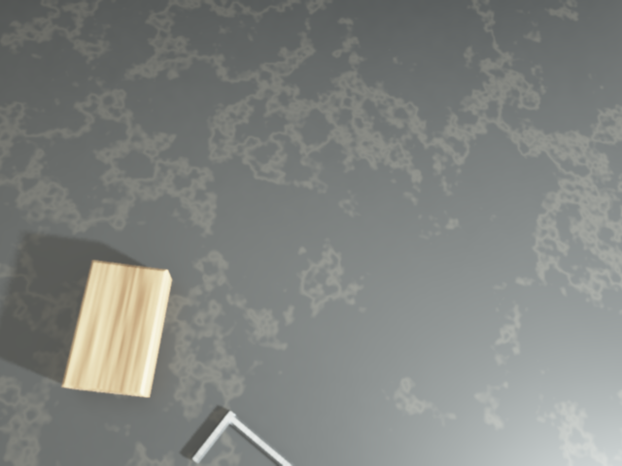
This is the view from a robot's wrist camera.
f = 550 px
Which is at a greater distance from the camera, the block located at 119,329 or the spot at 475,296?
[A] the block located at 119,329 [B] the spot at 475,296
B

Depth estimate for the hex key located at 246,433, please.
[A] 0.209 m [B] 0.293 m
B

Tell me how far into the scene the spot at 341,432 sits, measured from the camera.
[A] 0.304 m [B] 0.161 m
A

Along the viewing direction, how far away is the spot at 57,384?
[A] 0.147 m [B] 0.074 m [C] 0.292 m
C

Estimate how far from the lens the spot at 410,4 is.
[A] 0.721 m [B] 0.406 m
B

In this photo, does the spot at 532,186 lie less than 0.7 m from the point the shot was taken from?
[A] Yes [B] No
A

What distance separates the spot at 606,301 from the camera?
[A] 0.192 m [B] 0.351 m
B

